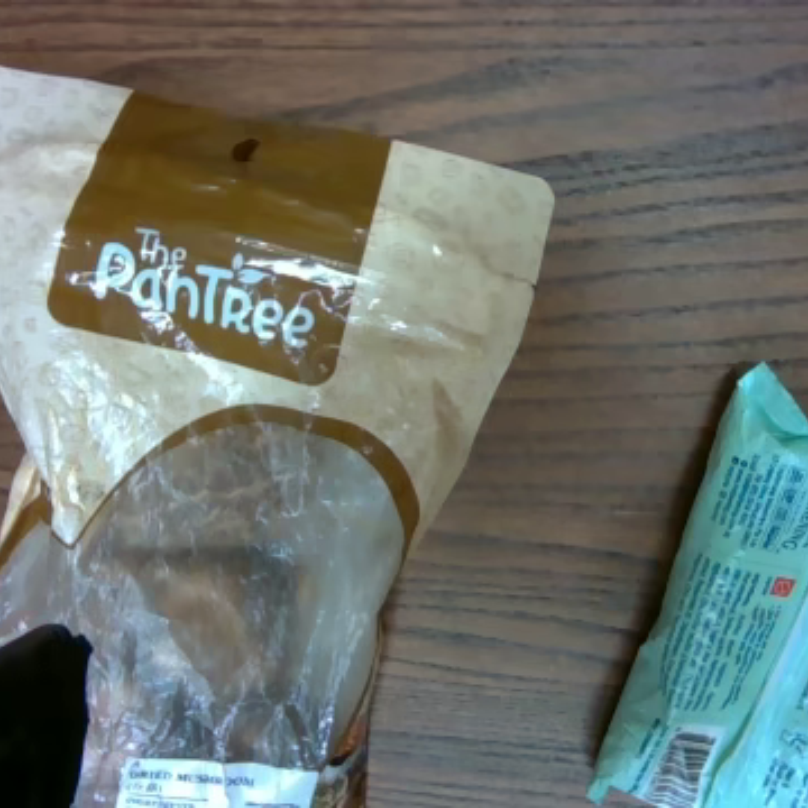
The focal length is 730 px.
<question>Would it be wrong to say the part of the snack bag located at [245, 283] is in the left half of the picture?</question>
<answer>no</answer>
<question>Once the photo is flipped top to bottom, which side of the frame holds the barcode located at [694, 750], right or left?</question>
<answer>right</answer>
